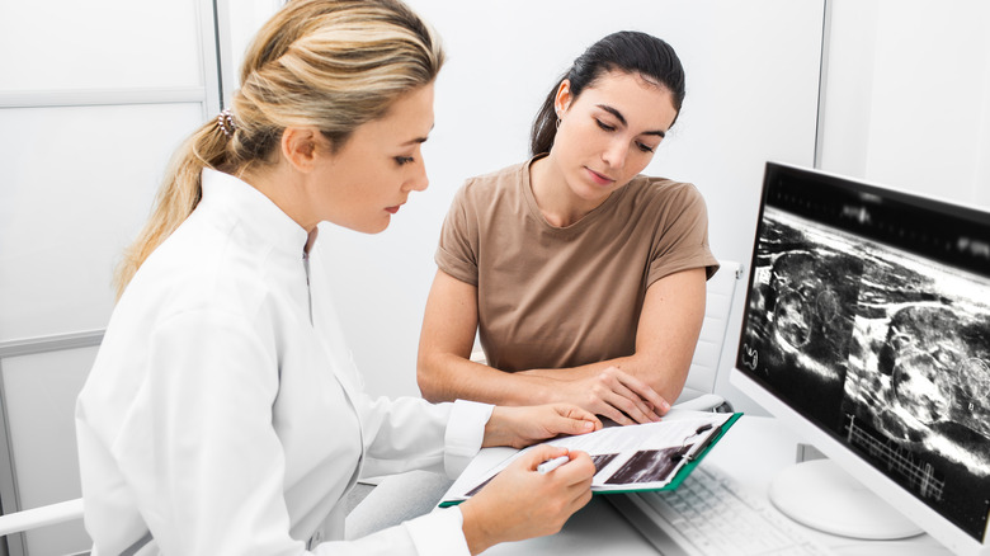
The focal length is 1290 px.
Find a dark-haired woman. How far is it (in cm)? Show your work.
Position in the image: (578, 253)
Edges: (524, 401), (650, 36)
Size in the image = sqrt((650 - 524)^2 + (401 - 36)^2) = 386 px
Real size: about 57.3 cm
Distance from the camera = focal length * real size / size in the image = 1290 * 57.3 / 386 = 191.5 cm
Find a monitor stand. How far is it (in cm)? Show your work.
Position in the image: (837, 503)
Edges: (773, 480), (920, 533)
Size in the image = sqrt((920 - 773)^2 + (533 - 480)^2) = 156 px
Real size: about 18.0 cm
Distance from the camera = focal length * real size / size in the image = 1290 * 18.0 / 156 = 148.8 cm
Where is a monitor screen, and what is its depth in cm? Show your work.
Position in the image: (878, 330)
Edges: (791, 166), (981, 543)
Size in the image = sqrt((981 - 791)^2 + (543 - 166)^2) = 422 px
Real size: about 45.4 cm
Distance from the camera = focal length * real size / size in the image = 1290 * 45.4 / 422 = 138.8 cm
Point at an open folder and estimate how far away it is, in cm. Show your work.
Position in the image: (618, 455)
Edges: (441, 500), (740, 414)
Size in the image = sqrt((740 - 441)^2 + (500 - 414)^2) = 311 px
Real size: about 36.5 cm
Distance from the camera = focal length * real size / size in the image = 1290 * 36.5 / 311 = 151.4 cm
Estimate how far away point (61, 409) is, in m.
2.641
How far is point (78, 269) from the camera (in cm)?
259.4
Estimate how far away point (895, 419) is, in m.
1.364
